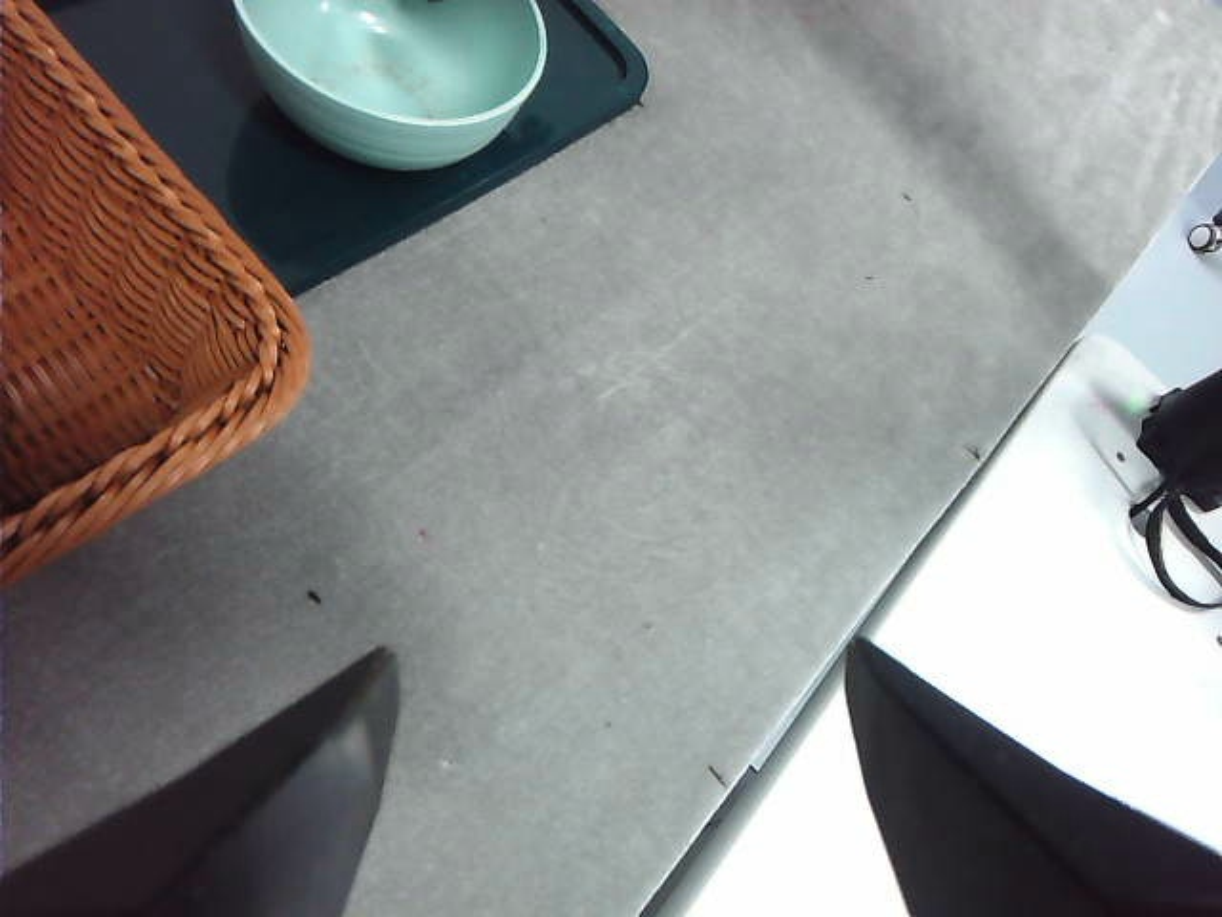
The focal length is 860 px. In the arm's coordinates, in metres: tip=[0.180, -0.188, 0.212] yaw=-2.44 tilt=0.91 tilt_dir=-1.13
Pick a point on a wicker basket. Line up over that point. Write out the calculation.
Wicker basket: pixel (155, 348)
Going straight down, the gripper lands at: (446, 825)
Offset right in the image ~ -0.116 m
Offset up in the image ~ 0.144 m
Image right, in the arm's axes = (cos(yaw), sin(yaw)) = (cos(-2.44), sin(-2.44)) = (-0.764, -0.645)
Image up, in the arm's axes = (-sin(yaw), cos(yaw)) = (0.645, -0.764)
Move = offset right * image right + offset up * image up = -0.116 * (-0.764, -0.645) + 0.144 * (0.645, -0.764) = (0.182, -0.035) m
New position = tip + move = (0.180, -0.188) + (0.182, -0.035) = (0.362, -0.223) m
Distance to move = sqrt(0.182**2 + (-0.035)**2) = 0.185 m
Lined up to begin with (within 0.02 m)? 0.185 >= 0.02, so no
